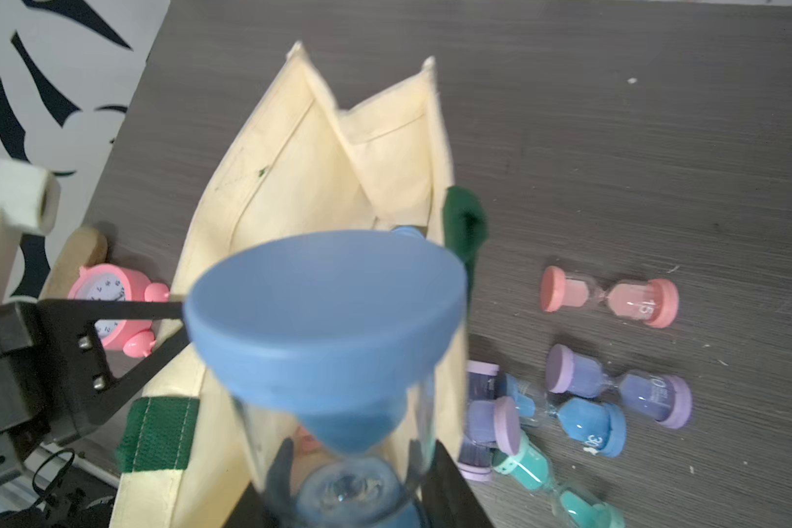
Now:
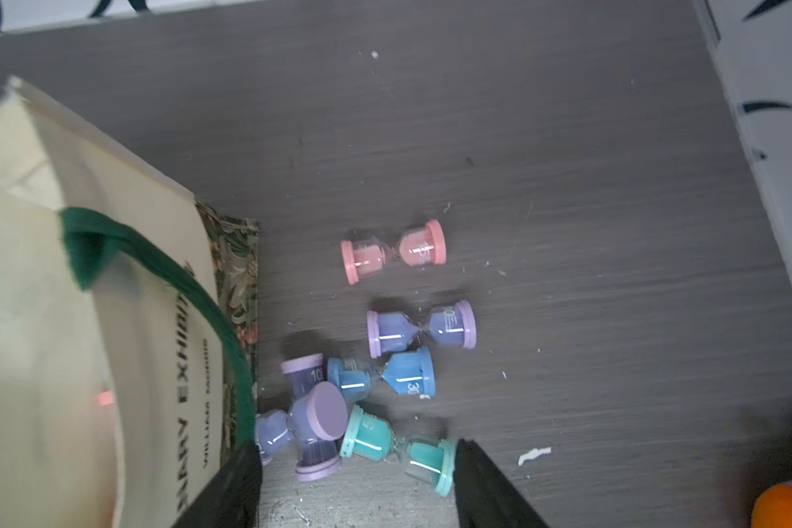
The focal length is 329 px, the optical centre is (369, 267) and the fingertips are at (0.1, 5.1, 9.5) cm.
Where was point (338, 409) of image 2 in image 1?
[514, 428]
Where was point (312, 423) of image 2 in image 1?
[499, 433]
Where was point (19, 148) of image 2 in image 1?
[395, 113]
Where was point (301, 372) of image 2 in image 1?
[479, 375]
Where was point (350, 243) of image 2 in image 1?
[562, 271]
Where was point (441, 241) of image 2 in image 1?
[672, 306]
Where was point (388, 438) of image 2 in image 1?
[546, 474]
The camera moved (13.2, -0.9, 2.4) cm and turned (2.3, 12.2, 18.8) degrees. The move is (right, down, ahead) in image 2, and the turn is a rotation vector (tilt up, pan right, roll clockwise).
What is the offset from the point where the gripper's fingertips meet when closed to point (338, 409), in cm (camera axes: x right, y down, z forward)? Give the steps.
Match in image 1: (514, 428)
Lens distortion: small
Corrected for the turn = (514, 428) rotated by (-2.3, -12.2, -18.8) degrees = (481, 389)
Shift in x = 481 - 338 = 143 px
Pixels from centre = 481 - 369 = 112 px
Depth = (focal length * move right - pixels from centre * move ahead) / shift = (329 * 13.2 - 112 * 2.4) / 143 = (4342.8 - 268.8) / 143 = 4074 / 143 = 28.5 cm
Right of the camera: about -2.6 cm
Down from the camera: about 11.5 cm
Offset = (right, down, depth) - fingertips = (-2.6, 11.5, 28.5) - (0.1, 5.1, 9.5) = (-2.7, 6.4, 19.0) cm
If I closed now, would that point be between the fingertips? no
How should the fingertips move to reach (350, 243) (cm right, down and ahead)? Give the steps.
Match in image 1: (562, 271)
Lens distortion: small
Corrected for the turn = (562, 271) rotated by (-2.3, -12.2, -18.8) degrees = (472, 237)
Shift in x = 472 - 350 = 122 px
Pixels from centre = 472 - 369 = 103 px
Depth = (focal length * move right - pixels from centre * move ahead) / shift = (329 * 13.2 - 103 * 2.4) / 122 = (4342.8 - 247.2) / 122 = 4095.6 / 122 = 33.6 cm
Right of the camera = (x - centre x) * depth / focal length = (350 - 369) * 33.6 / 329 = -1.9 cm
Down from the camera = (y - centre y) * depth / focal length = (243 - 267) * 33.6 / 329 = -2.5 cm
Offset = (right, down, depth) - fingertips = (-1.9, -2.5, 33.6) - (0.1, 5.1, 9.5) = (-2.0, -7.6, 24.1) cm
If I closed now, would that point be between the fingertips? no
